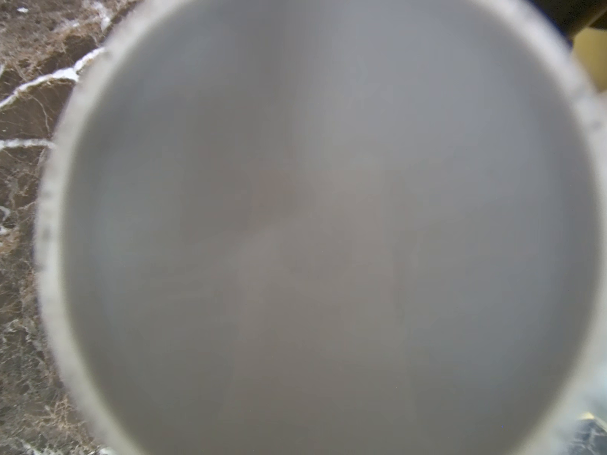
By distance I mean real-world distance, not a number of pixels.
> Estimate the distance that separates point 18,203 and point 56,93.
About 72 millimetres
> Depth of point 18,203 from the viewer?
About 168 millimetres
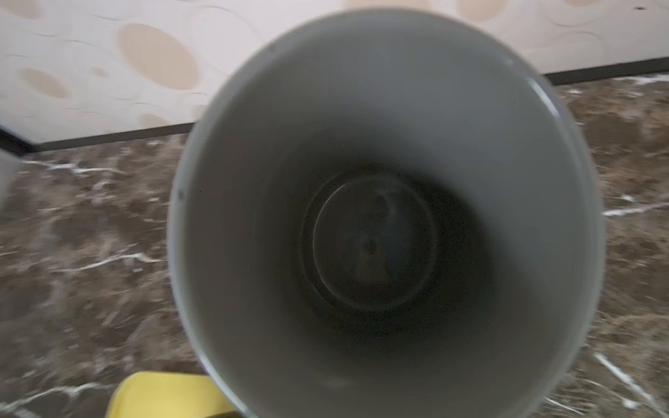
> Estimate the distance that separates point 380,411 and point 587,64.
About 510 millimetres
> Depth of point 141,145 from the viewer?
About 593 millimetres
